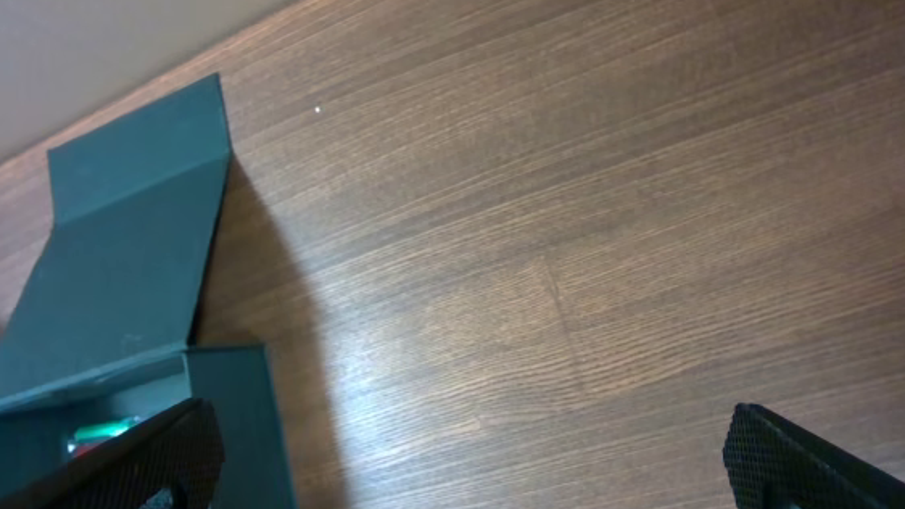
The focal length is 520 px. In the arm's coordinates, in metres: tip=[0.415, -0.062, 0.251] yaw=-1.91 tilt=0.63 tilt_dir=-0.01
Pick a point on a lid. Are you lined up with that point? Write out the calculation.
Lid: at (102, 316)
Where the gripper would land if lowered vertically: (569, 351)
Offset right in the image ≈ -0.332 m
Offset up in the image ≈ 0.021 m
Image right, in the arm's axes = (cos(yaw), sin(yaw)) = (cos(-1.91), sin(-1.91)) = (-0.333, -0.943)
Image up, in the arm's axes = (-sin(yaw), cos(yaw)) = (0.943, -0.333)
Move = offset right · image right + offset up · image up = -0.332 · (-0.333, -0.943) + 0.021 · (0.943, -0.333) = (0.130, 0.306) m
Target = tip + move = (0.415, -0.062) + (0.130, 0.306) = (0.545, 0.244) m
Distance to move = √(0.130² + 0.306²) = 0.332 m
Lined up (within 0.02 m)? 0.332 ≥ 0.02, so no
